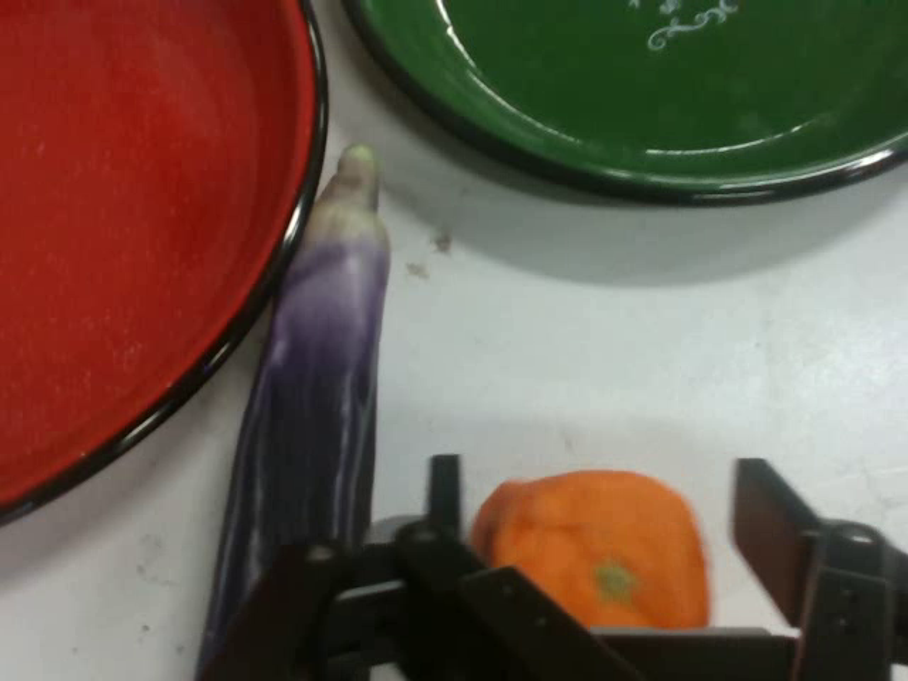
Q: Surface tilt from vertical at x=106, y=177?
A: 89°
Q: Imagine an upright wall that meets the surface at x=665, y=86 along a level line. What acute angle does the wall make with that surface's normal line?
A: 0°
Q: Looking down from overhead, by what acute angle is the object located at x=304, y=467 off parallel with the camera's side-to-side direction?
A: 86°
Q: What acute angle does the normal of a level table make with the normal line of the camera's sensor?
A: 20°
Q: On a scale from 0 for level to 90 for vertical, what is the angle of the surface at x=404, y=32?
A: 56°
